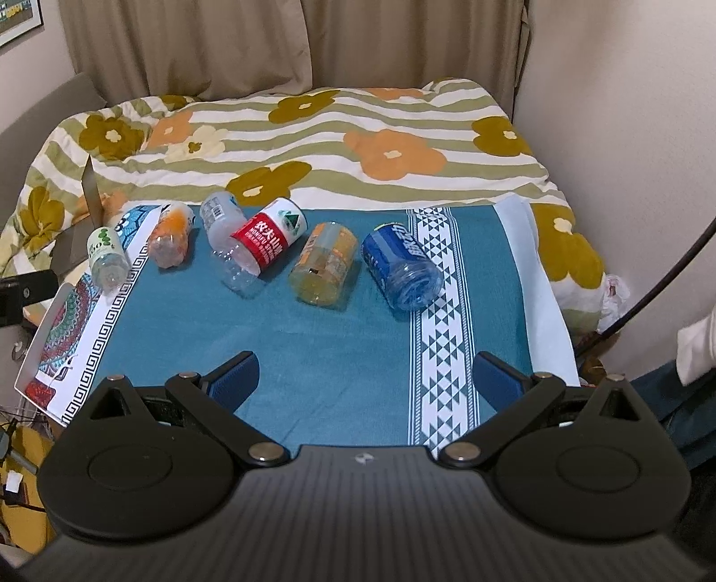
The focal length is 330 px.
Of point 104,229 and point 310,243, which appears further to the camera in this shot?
point 104,229

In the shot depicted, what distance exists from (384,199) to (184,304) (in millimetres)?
503

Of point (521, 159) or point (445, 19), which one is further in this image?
point (445, 19)

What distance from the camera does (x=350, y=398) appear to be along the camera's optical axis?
0.31 metres

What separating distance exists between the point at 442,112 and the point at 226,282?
1011 mm

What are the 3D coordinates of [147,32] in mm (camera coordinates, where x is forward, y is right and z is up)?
(997, -1014, 1154)

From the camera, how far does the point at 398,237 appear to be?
0.36 m

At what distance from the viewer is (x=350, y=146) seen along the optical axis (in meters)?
0.86

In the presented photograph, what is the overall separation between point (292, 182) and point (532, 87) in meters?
1.02

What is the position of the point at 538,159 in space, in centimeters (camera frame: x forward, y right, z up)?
(108.3, 66.5, 44.6)

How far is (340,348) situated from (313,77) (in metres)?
1.32

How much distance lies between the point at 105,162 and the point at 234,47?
73.7cm

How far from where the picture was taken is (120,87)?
118.4cm

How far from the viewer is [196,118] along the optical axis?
3.680ft

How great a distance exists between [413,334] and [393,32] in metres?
1.35

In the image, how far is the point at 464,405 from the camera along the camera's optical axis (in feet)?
0.99

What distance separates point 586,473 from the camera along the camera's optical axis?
42 millimetres

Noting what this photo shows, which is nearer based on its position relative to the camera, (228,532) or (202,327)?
(228,532)

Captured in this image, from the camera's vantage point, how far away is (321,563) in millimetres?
32

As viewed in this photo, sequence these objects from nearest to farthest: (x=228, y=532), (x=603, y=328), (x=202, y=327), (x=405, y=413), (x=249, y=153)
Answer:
(x=228, y=532), (x=405, y=413), (x=202, y=327), (x=603, y=328), (x=249, y=153)

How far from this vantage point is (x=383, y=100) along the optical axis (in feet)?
3.71

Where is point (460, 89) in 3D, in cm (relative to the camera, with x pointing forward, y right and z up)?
(112.7, 38.5, 74.1)

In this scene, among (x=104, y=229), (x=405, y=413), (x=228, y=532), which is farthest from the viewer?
(x=104, y=229)
